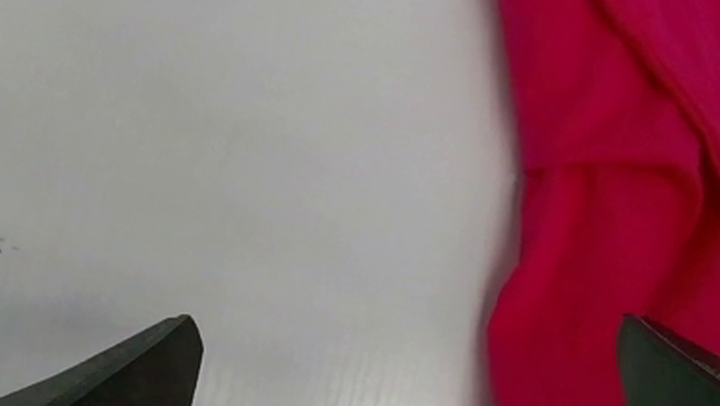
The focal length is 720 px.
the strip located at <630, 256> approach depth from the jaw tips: 0.108 m
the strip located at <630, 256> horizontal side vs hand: right
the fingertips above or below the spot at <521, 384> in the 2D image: above
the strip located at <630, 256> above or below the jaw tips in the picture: above
